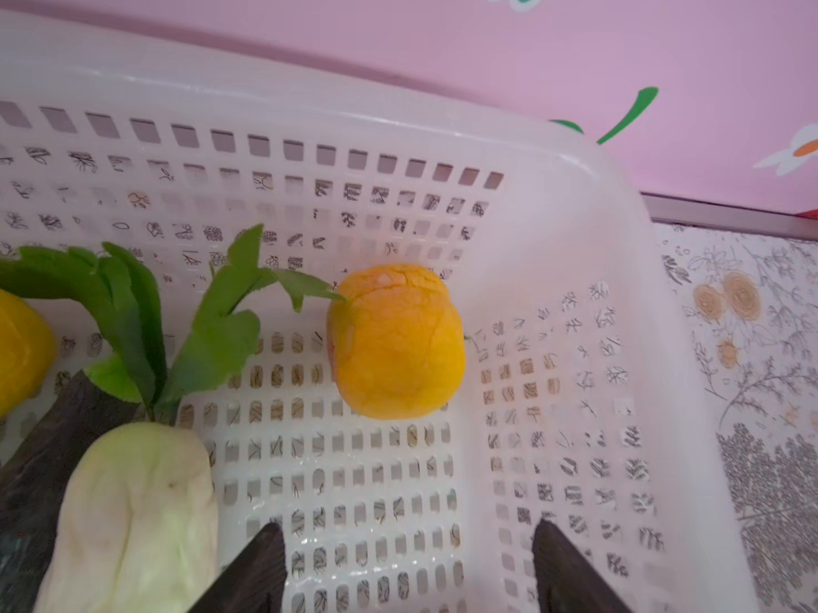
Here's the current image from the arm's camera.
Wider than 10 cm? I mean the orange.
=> no
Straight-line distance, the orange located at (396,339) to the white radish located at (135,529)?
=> The estimated distance from the white radish to the orange is 10 cm.
